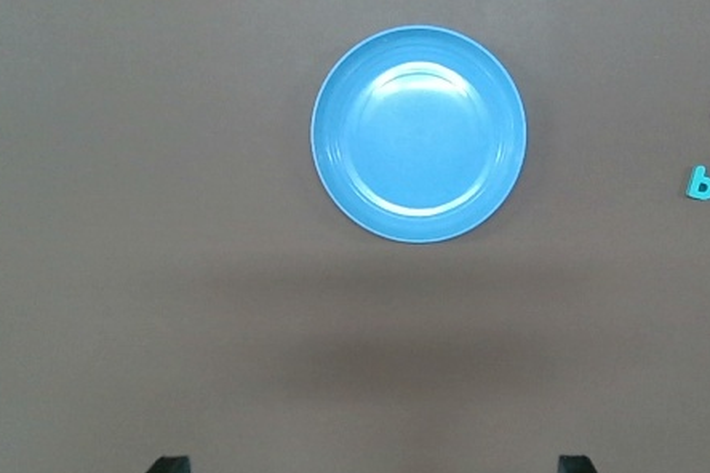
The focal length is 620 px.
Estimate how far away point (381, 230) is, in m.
0.59
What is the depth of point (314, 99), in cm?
58.5
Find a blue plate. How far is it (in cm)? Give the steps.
Position in the image: (419, 131)
Opposite edges: (311, 135), (528, 135)
Size in pixels = 528 − 311 = 217 px
Real size ≈ 20.0 cm
Depth = focal length × real size ÷ size in pixels = 620 × 20.0 ÷ 217 = 57.1 cm
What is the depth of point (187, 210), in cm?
60.4
